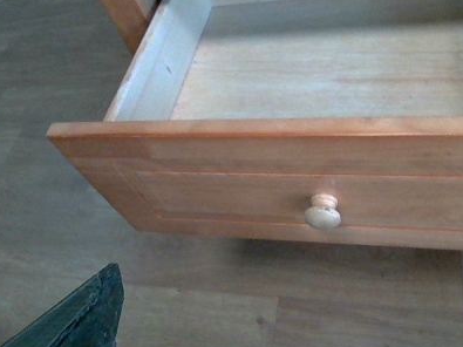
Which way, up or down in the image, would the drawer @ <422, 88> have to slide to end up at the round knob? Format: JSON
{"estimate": "down"}

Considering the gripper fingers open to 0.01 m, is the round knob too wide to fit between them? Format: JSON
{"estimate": true}

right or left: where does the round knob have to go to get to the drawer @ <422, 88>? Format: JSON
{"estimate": "right"}

